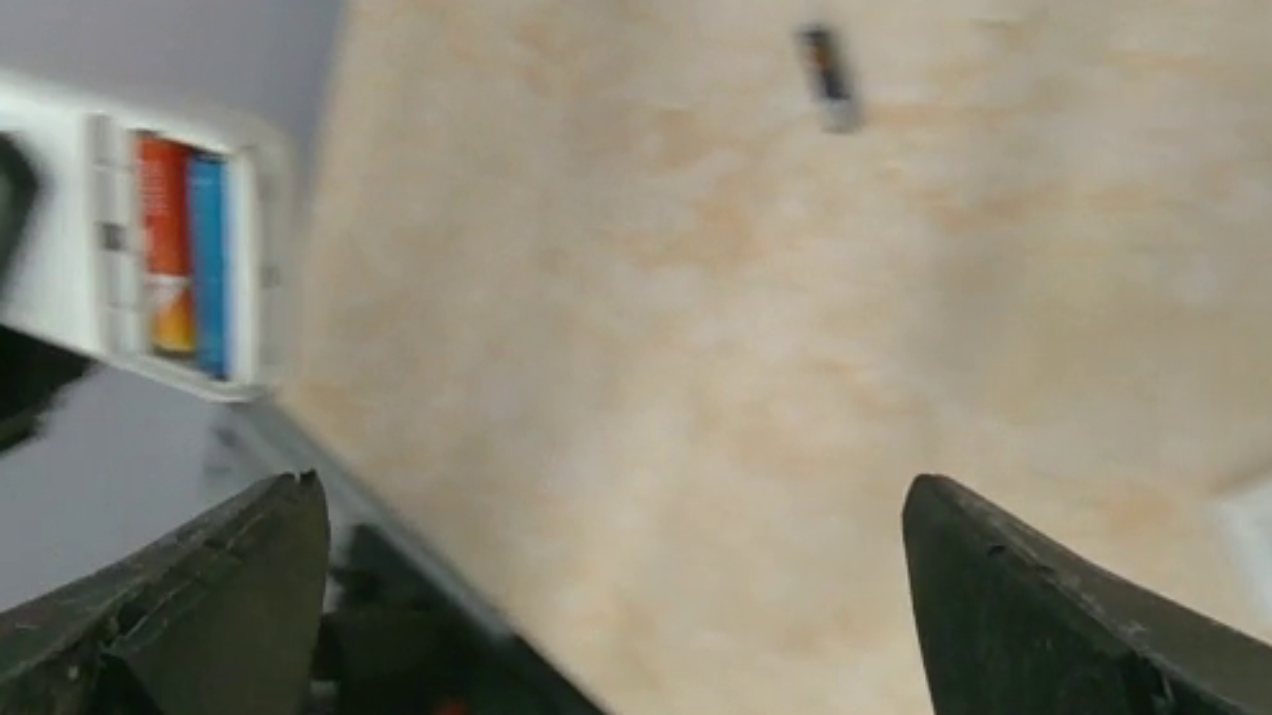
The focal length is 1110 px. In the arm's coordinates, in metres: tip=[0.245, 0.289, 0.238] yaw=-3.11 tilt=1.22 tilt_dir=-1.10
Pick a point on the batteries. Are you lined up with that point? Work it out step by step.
Batteries: at (183, 249)
Where the gripper would land, going straight down: (1246, 505)
Offset right in the picture ~ -0.084 m
Offset up in the picture ~ 0.044 m
Picture right, in the arm's axes = (cos(yaw), sin(yaw)) = (cos(-3.11), sin(-3.11)) = (-1.000, -0.032)
Picture up, in the arm's axes = (-sin(yaw), cos(yaw)) = (0.032, -1.000)
Move = offset right * picture right + offset up * picture up = -0.084 * (-1.000, -0.032) + 0.044 * (0.032, -1.000) = (0.085, -0.041) m
New position = tip + move = (0.245, 0.289) + (0.085, -0.041) = (0.330, 0.248) m
Distance to move = sqrt(0.085**2 + (-0.041)**2) = 0.094 m
Lined up (within 0.02 m)? 0.094 >= 0.02, so no
